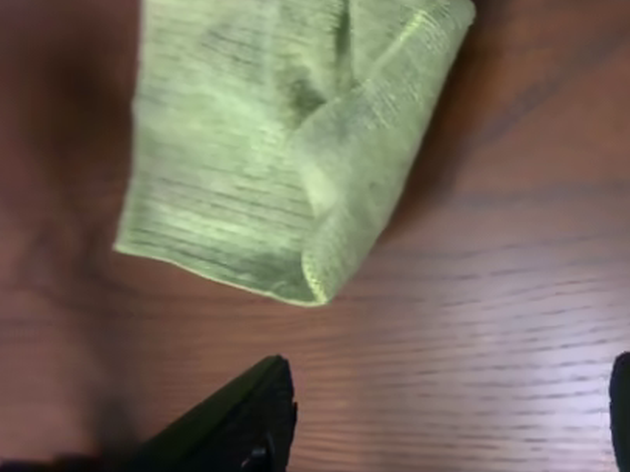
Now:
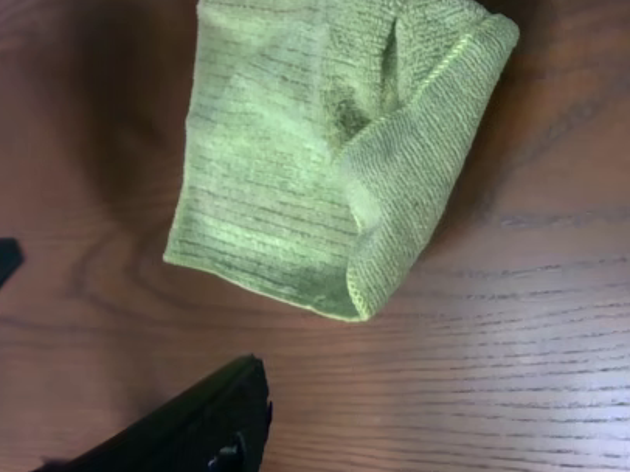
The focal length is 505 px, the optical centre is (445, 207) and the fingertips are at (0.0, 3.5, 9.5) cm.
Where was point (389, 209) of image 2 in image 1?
[345, 191]
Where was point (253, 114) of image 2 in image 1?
[205, 96]
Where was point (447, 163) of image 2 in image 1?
[404, 143]
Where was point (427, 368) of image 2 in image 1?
[390, 351]
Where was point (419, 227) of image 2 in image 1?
[376, 209]
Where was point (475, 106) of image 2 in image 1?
[431, 85]
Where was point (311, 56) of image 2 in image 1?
[262, 35]
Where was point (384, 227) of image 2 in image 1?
[339, 209]
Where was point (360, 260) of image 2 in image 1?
[317, 243]
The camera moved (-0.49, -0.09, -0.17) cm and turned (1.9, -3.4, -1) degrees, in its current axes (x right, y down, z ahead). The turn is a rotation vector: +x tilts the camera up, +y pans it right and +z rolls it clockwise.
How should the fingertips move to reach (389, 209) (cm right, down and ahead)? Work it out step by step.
Same point in image 1: (345, 191)
Lens distortion: small
Without the rotation = (345, 191) rotated by (-1.9, 3.4, 1) degrees = (376, 206)
Disparity in x = 376 - 389 = -13 px
Pixels from centre = 376 - 445 = -69 px
Depth = (focal length · move right - pixels from centre · move ahead) / disparity = (505 · (-0.49) - (-69) · (-0.17)) / (-13) = (-247.45 - 11.73) / (-13) = -259.18 / (-13) = 19.9 cm
Right of the camera = (x - centre x) · depth / focal length = (389 - 445) · 19.9 / 505 = -2.2 cm
Down from the camera = (y - centre y) · depth / focal length = (209 - 207) · 19.9 / 505 = 0.1 cm
Offset = (right, down, depth) - fingertips = (-2.2, 0.1, 19.9) - (0.0, 3.5, 9.5) = (-2.2, -3.4, 10.4) cm
Would closing now pinch that exact spot? no
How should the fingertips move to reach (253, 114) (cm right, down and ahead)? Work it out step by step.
Same point in image 1: (205, 96)
Lens distortion: small
Without the rotation = (205, 96) rotated by (-1.9, 3.4, 1) degrees = (244, 112)
Disparity in x = 244 - 253 = -9 px, too small to triangulate
Depth by eye ≈ 29.5 cm
Right of the camera = (x - centre x) · depth / focal length = (253 - 445) · 29.5 / 505 = -11.2 cm
Down from the camera = (y - centre y) · depth / focal length = (114 - 207) · 29.5 / 505 = -5.4 cm
Offset = (right, down, depth) - fingertips = (-11.2, -5.4, 29.5) - (0.0, 3.5, 9.5) = (-11.2, -8.9, 20.0) cm
Would closing now pinch that exact spot? no
